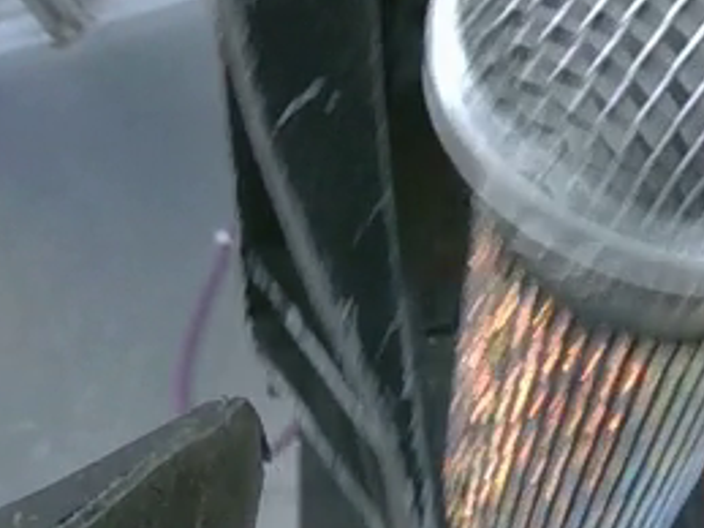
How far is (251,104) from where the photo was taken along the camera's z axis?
17.4 cm

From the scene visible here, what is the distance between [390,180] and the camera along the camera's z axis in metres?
0.18

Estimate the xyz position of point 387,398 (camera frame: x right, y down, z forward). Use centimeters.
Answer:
(0.6, 2.1, 18.8)

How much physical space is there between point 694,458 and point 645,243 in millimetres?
62

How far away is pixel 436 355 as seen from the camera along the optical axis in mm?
191

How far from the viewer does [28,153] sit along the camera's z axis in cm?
90.7

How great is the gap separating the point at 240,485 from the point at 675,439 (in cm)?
5.4

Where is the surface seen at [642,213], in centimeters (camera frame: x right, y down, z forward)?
(2.6, -0.4, 10.1)

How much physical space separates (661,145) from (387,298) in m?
0.09

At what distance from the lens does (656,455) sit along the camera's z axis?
0.482 feet

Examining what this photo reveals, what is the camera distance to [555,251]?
0.364 feet

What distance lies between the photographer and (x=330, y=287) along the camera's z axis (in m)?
0.18

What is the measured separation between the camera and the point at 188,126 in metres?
0.86

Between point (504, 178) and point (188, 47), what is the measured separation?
2.710 ft

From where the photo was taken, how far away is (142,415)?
0.73 m

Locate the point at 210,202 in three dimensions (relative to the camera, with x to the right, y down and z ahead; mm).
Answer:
(-87, -40, 807)

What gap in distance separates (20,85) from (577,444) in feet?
2.84

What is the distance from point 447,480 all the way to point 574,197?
0.293ft
